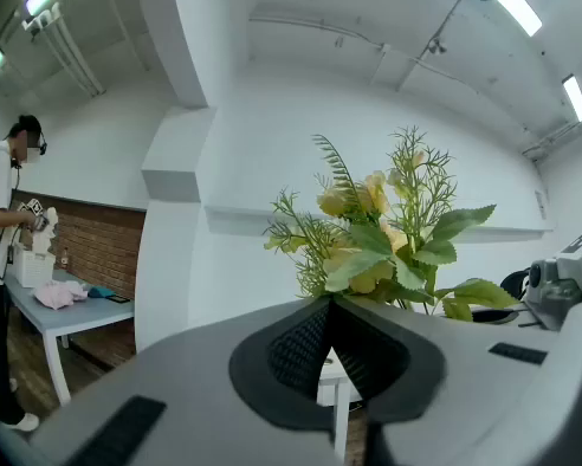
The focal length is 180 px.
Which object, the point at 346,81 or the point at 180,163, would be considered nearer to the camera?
the point at 180,163

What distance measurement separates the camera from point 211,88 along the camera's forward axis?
1.076 metres

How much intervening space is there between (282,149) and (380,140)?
2.838 feet

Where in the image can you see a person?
[0, 253]

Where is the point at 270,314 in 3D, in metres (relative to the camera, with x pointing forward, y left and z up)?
(0.095, 0.012, -0.044)

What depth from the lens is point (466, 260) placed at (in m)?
1.288

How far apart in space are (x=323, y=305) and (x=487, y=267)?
2470mm

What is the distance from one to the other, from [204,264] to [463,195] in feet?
7.734

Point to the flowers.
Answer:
[376, 240]

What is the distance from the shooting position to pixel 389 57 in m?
1.081

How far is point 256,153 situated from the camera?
50.03 inches

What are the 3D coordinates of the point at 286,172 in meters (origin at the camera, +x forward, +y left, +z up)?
(1.252, 0.038, 0.440)

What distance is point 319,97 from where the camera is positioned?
136.9cm

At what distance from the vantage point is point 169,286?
40.51 inches

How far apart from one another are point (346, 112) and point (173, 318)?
79.79 inches

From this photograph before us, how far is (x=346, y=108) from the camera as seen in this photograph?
1347 mm

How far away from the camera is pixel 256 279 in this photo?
125.8 centimetres
